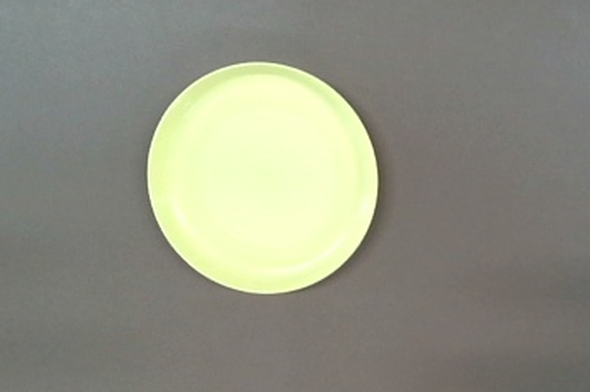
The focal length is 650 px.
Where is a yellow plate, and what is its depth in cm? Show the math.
Position in the image: (263, 181)
Edges: (263, 63), (263, 293)
Apparent size = 293 - 63 = 230 px
Real size: about 18.5 cm
Distance from the camera = focal length * real size / apparent size = 650 * 18.5 / 230 = 52.3 cm
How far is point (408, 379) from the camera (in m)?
0.57
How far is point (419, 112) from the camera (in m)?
0.52
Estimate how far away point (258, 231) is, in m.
0.54
